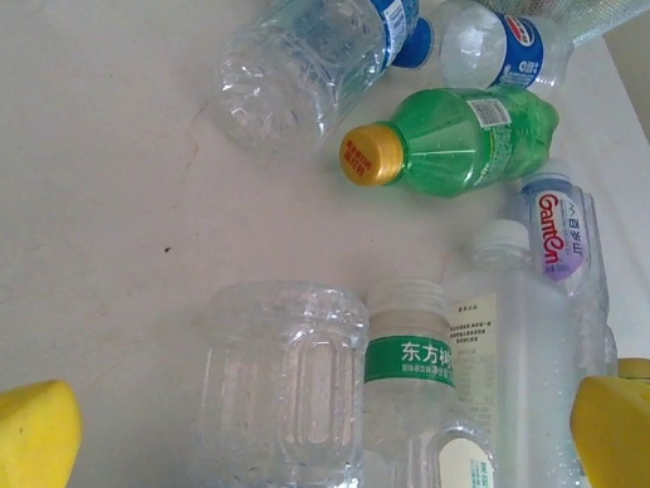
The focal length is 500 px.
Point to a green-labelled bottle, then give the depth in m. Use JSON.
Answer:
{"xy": [410, 385], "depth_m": 0.207}

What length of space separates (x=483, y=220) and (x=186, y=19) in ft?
0.731

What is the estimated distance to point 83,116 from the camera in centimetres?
19.7

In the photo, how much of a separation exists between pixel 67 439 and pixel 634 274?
1.579 feet

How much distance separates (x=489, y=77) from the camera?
32.0cm

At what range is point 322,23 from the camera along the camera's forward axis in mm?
209

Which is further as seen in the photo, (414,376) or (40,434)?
(414,376)

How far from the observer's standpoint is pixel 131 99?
0.694ft

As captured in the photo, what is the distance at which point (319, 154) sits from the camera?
0.266 m

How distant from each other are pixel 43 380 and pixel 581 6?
41.9cm

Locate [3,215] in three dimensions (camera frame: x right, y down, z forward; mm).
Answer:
(-115, -10, 172)

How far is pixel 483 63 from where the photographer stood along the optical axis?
314mm

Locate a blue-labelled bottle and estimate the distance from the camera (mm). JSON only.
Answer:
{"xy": [316, 39], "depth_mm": 203}

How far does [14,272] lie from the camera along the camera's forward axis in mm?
170

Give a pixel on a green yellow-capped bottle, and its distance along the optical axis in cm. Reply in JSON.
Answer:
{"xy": [454, 144], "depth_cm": 25.0}

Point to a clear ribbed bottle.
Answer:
[284,391]

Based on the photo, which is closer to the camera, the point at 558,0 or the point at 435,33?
the point at 435,33

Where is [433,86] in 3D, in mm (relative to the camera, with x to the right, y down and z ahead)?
(72, -106, 327)

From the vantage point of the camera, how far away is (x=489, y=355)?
23.5 cm

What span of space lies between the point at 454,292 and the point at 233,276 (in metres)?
0.122

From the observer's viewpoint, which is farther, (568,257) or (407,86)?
(407,86)
